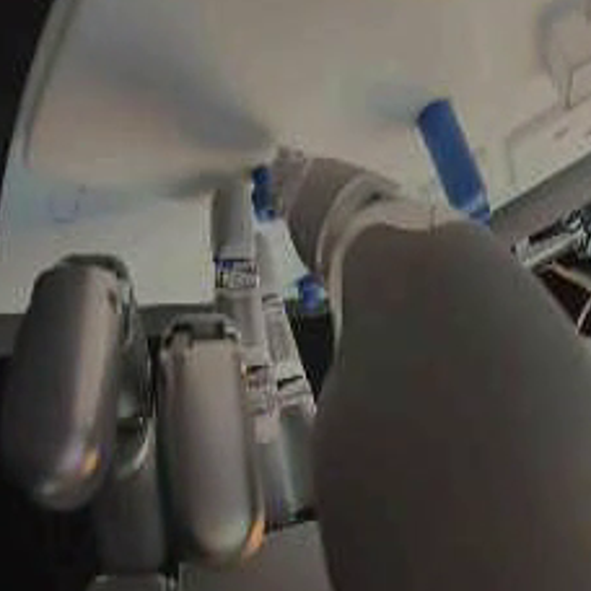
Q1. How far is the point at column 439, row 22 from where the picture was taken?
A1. 3.9 inches

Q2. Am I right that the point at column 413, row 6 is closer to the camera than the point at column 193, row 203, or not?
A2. yes

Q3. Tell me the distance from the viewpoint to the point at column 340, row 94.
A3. 4.7 inches

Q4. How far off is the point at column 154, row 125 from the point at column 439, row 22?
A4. 3.9 inches

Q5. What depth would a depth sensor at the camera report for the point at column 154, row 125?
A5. 4.1 inches

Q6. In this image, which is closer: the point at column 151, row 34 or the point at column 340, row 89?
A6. the point at column 151, row 34

